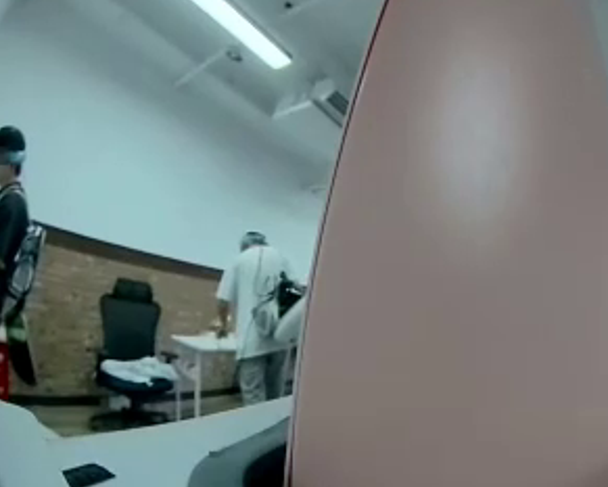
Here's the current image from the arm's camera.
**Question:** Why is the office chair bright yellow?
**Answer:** The office chair isn't yellow; it's dark, close to black.

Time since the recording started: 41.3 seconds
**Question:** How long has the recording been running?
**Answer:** The recording has been running for 41.3 seconds.

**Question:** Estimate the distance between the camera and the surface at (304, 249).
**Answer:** 14.9 feet

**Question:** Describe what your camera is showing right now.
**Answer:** A large, smooth pinkish surface blocks the right side of the view. Beyond it is a room with a white upper wall, brick below and a lit ceiling light, where one person stands at a white table and another is partly visible at the left edge. A dark office chair with a pale cloth on its seat stands between them.

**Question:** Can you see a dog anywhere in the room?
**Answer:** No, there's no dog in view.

